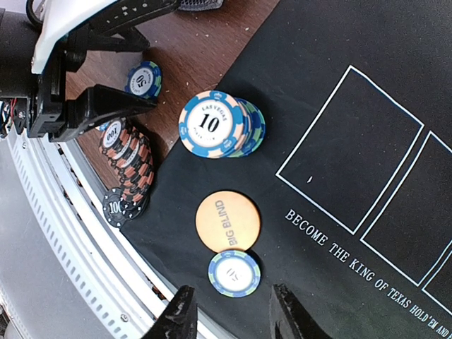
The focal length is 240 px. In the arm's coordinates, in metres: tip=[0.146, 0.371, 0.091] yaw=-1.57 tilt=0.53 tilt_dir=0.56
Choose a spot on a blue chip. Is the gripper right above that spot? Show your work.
Blue chip: at (145, 77)
Going straight down, the gripper lands at: (264, 246)
Gap right in the picture ~ -0.099 m
Gap up in the picture ~ 0.139 m
Picture right, in the arm's axes = (cos(yaw), sin(yaw)) = (cos(-1.57), sin(-1.57)) = (0.001, -1.000)
Picture up, in the arm's axes = (-sin(yaw), cos(yaw)) = (1.000, 0.001)
Move = gap right * picture right + gap up * picture up = -0.099 * (0.001, -1.000) + 0.139 * (1.000, 0.001) = (0.139, 0.099) m
Target = tip + move = (0.146, 0.371) + (0.139, 0.099) = (0.285, 0.470) m
Distance to move = sqrt(0.139**2 + 0.099**2) = 0.171 m
Lined up (within 0.02 m)? 0.171 >= 0.02, so no
